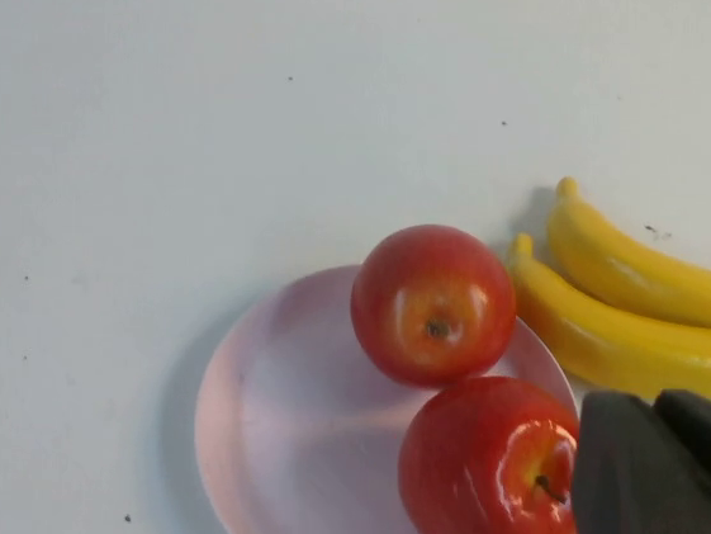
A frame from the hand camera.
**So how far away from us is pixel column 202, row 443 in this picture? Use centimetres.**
Pixel column 202, row 443 sits about 36.0 centimetres away.

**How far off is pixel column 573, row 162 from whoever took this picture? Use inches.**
About 20.0 inches from the camera.

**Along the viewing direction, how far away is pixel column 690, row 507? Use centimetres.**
I'd estimate 7.7 centimetres.

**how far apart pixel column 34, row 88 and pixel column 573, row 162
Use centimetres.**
Straight line: 36.9 centimetres.

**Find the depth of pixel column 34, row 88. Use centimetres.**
Its depth is about 53.4 centimetres.

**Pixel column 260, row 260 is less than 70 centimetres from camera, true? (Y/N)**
Y

